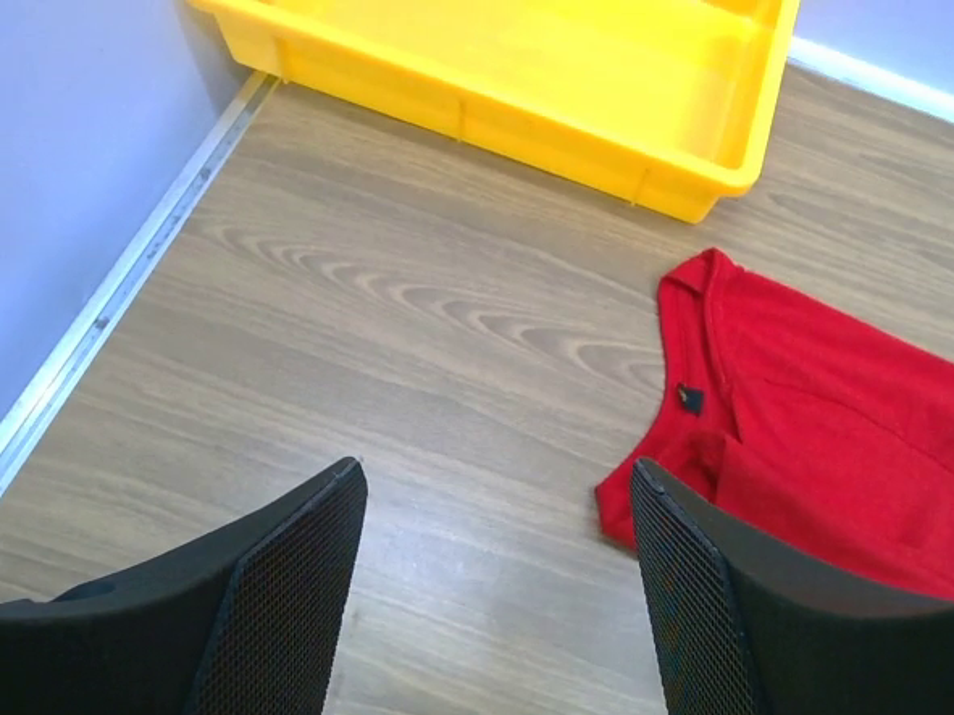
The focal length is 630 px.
Q1. Quick check: fingertips to the red cloth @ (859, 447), along the approach axis, how far? I need it in centimeters.
A1. That'd be 13.8 centimeters.

Q2. Test item: indicate whether the red cloth is located left or right of the gripper.
A2. Right, as far as I can tell.

Q3. What's the distance between the gripper's fingertips and the yellow tray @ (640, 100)? I need it in centimeters.
A3. Looks like 41.1 centimeters.

